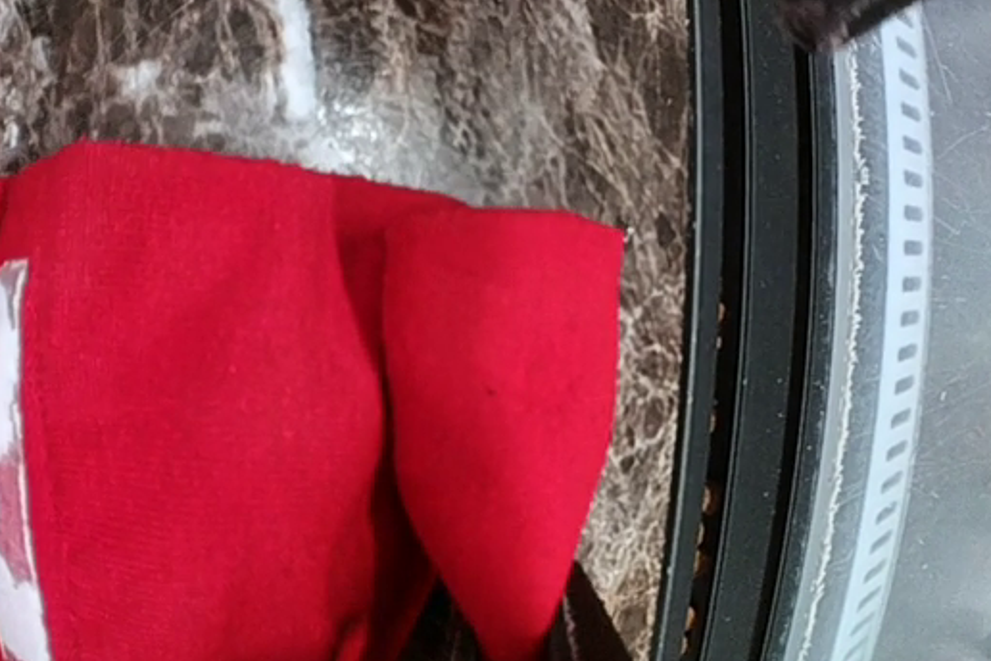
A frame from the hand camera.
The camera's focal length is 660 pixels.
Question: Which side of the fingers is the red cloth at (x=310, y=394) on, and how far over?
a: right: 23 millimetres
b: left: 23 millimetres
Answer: b: left: 23 millimetres

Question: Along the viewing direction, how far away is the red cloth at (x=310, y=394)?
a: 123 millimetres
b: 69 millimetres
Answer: b: 69 millimetres

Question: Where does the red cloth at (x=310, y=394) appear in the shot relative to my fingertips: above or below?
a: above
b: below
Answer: a: above

